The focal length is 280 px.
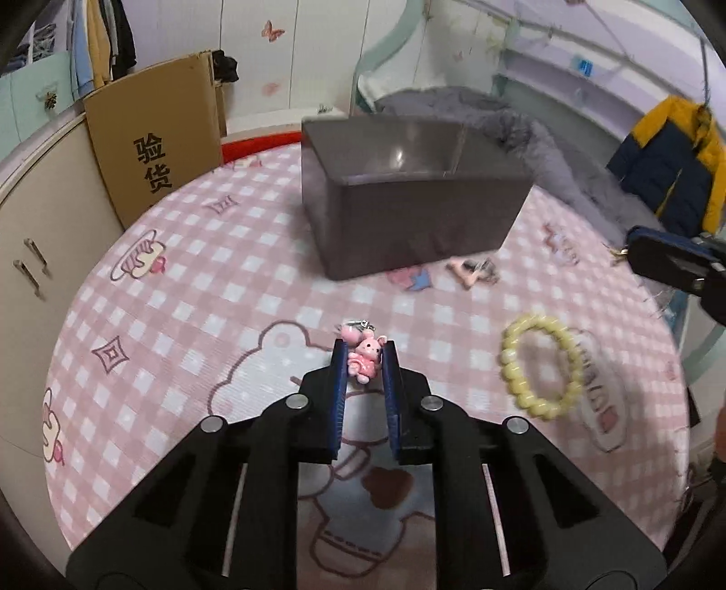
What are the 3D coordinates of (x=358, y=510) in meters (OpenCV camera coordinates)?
(-0.003, 0.096, 0.088)

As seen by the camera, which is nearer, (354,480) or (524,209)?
(354,480)

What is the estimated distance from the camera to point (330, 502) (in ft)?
0.291

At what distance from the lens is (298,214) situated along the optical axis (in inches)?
7.97

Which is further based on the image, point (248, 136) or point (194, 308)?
point (248, 136)

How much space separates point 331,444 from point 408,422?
2.3 centimetres

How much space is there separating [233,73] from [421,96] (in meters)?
0.967

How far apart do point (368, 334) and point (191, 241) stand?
143mm

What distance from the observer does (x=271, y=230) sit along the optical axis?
0.618 feet

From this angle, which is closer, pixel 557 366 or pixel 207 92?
pixel 557 366

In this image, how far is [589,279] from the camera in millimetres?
200

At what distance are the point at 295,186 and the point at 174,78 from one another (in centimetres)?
76.4

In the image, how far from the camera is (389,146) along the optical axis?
0.207 m

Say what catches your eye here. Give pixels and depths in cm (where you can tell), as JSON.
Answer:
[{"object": "bracelet", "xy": [540, 366]}, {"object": "pink checked tablecloth", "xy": [191, 291], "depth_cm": 14.8}, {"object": "small charm", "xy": [474, 271], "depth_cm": 17.8}, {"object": "pink rabbit charm", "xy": [365, 359], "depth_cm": 13.1}]

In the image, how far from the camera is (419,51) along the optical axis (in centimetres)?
130.7

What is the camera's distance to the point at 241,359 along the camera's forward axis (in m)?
0.127

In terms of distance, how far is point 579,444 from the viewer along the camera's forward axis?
106 mm

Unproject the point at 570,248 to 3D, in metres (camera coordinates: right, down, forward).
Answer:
(0.207, -0.032, 0.226)
